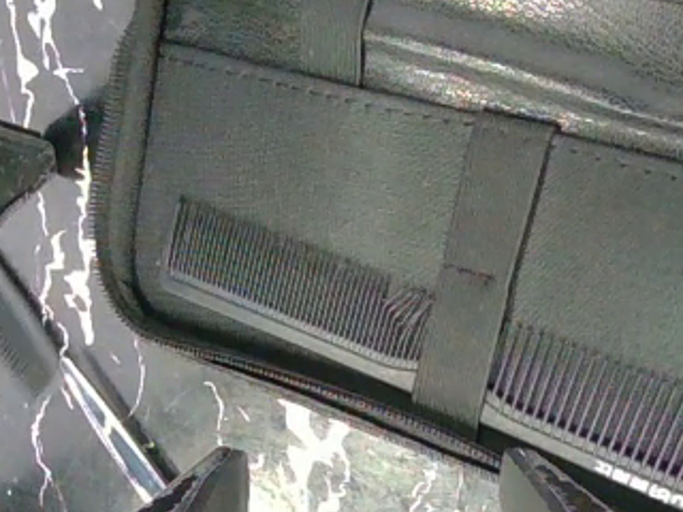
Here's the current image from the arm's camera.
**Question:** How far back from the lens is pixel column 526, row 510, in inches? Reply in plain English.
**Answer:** The z-distance from the camera to pixel column 526, row 510 is 4.8 in.

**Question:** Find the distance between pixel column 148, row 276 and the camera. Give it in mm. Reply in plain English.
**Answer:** The range from the camera to pixel column 148, row 276 is 252 mm.

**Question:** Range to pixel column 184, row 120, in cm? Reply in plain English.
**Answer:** Measured from the camera, pixel column 184, row 120 is 23.9 cm away.

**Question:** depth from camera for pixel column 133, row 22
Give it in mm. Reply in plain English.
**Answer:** The distance between the lens and pixel column 133, row 22 is 234 mm.

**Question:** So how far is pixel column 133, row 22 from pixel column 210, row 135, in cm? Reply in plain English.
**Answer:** In the real scene, pixel column 133, row 22 and pixel column 210, row 135 are separated by 3.5 cm, point to point.

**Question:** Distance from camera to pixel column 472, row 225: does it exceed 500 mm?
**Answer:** No.

